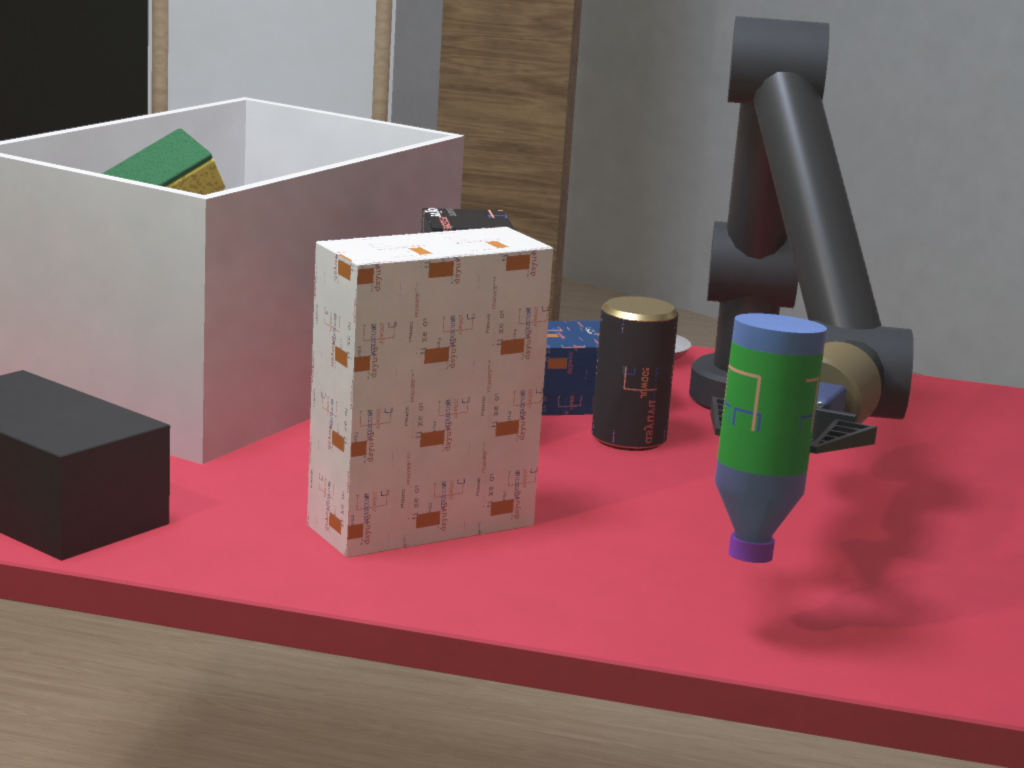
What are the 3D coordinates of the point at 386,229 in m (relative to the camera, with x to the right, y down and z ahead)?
(-0.113, -0.139, 1.719)

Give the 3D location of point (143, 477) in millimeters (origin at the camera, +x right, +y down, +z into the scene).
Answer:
(-269, 68, 1399)

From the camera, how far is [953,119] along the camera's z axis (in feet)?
13.201

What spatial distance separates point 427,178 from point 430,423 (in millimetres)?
426

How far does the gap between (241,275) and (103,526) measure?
0.868 feet

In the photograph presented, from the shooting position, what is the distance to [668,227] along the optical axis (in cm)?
456.0

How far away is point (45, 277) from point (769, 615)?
0.671 meters

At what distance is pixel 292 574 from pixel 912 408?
708mm

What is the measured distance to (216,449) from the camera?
156.7cm

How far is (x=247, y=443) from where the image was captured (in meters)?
1.603

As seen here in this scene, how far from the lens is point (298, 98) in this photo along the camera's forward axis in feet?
10.928

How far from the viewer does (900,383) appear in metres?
1.506

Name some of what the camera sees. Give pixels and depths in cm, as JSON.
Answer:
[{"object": "bottle", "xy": [767, 426], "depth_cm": 124.4}]

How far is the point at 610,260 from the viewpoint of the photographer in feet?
15.400

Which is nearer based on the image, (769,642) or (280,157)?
(769,642)

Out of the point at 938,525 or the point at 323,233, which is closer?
the point at 938,525

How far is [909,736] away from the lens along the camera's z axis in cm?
122.5

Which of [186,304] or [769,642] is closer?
[769,642]
